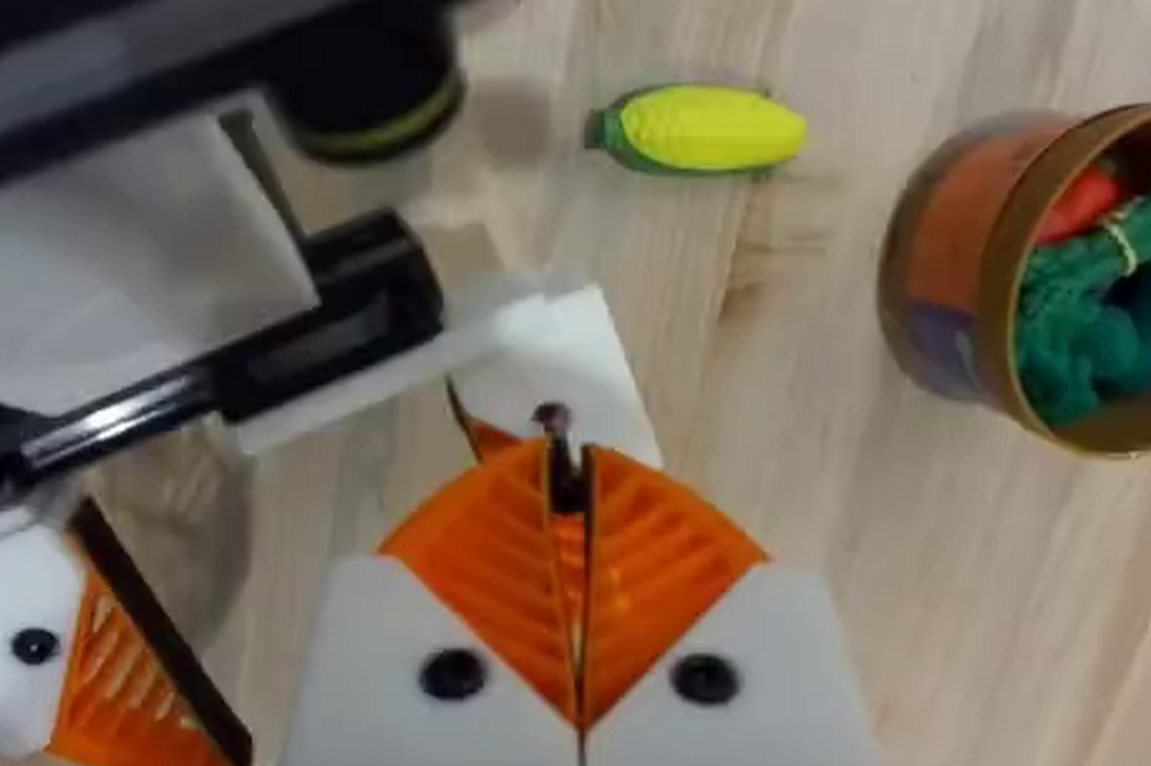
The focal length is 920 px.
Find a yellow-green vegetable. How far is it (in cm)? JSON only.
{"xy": [698, 132], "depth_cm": 35.9}
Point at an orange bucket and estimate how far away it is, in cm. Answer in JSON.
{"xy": [948, 265], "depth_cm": 37.7}
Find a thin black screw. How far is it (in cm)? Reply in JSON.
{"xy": [555, 439], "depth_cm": 19.1}
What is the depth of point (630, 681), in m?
0.139
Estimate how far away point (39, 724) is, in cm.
21.8
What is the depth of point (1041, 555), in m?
0.511
